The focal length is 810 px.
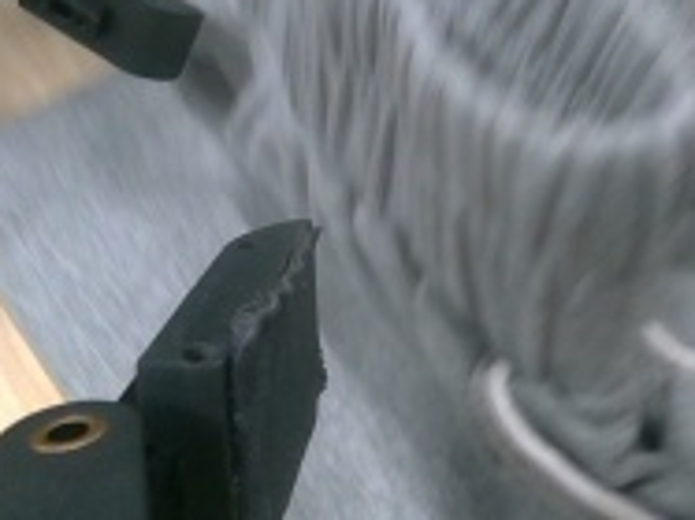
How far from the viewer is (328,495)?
0.540 ft

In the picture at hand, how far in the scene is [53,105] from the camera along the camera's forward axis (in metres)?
0.27

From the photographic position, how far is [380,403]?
0.17 meters

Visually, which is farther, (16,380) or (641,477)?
(16,380)

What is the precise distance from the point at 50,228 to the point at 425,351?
124mm

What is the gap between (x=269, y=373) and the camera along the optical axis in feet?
0.26

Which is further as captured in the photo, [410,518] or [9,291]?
[9,291]

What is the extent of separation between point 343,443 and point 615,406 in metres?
0.06

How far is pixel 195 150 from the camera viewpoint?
242mm

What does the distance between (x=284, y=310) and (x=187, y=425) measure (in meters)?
0.02

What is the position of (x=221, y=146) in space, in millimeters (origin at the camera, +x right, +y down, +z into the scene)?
(-35, -32, 233)

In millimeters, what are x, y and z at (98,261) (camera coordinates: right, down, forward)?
(-65, 0, 225)

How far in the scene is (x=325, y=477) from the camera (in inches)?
6.57

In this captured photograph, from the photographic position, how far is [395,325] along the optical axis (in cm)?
17.5

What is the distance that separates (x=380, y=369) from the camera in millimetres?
174

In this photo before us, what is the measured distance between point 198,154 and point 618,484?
0.15 m

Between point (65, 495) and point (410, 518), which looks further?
point (410, 518)
